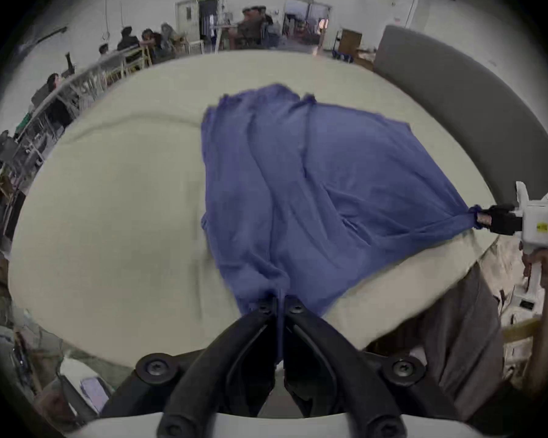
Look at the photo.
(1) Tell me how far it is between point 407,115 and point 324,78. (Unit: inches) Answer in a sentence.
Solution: The distance of point 407,115 from point 324,78 is about 14.4 in.
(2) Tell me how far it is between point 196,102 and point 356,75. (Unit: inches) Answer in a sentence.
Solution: The distance of point 196,102 from point 356,75 is about 34.3 in.
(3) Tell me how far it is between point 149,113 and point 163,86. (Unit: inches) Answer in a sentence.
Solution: The distance of point 149,113 from point 163,86 is about 9.0 in.
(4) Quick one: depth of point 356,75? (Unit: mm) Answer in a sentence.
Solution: From the lens, point 356,75 is about 664 mm away.
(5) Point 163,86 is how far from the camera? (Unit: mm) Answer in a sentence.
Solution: The estimated depth of point 163,86 from the camera is 407 mm.
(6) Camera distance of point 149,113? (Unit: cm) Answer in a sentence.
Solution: The camera is separated from point 149,113 by 30.8 cm.
